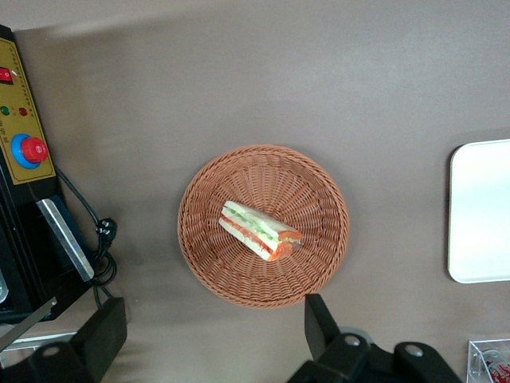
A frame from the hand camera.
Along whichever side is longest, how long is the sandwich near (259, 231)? about 13.5 centimetres
